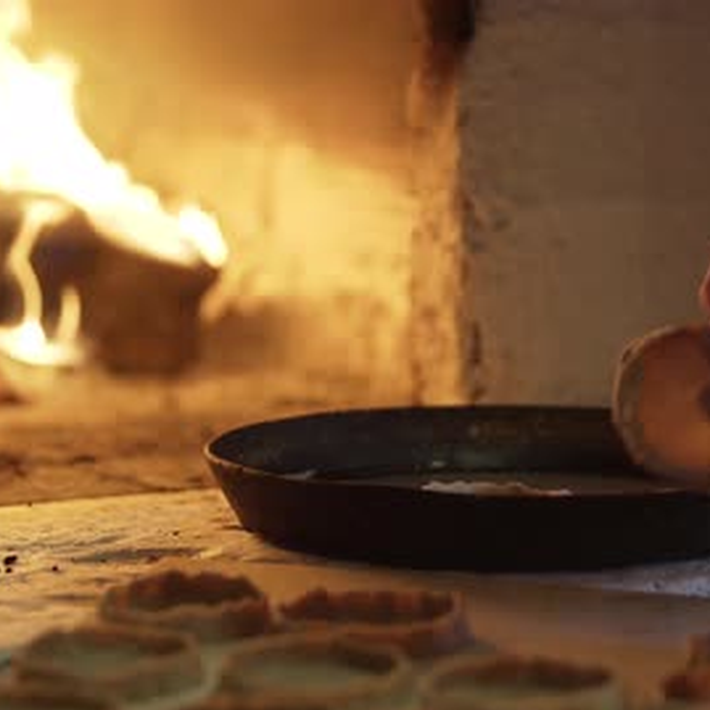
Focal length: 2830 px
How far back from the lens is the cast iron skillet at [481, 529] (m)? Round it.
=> 1.29 meters
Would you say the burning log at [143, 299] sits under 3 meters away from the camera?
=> Yes
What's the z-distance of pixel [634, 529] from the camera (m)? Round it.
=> 1.31 meters
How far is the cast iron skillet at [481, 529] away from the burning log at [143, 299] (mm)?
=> 920 millimeters
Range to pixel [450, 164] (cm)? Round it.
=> 181 centimeters
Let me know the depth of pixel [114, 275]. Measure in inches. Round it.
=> 85 inches
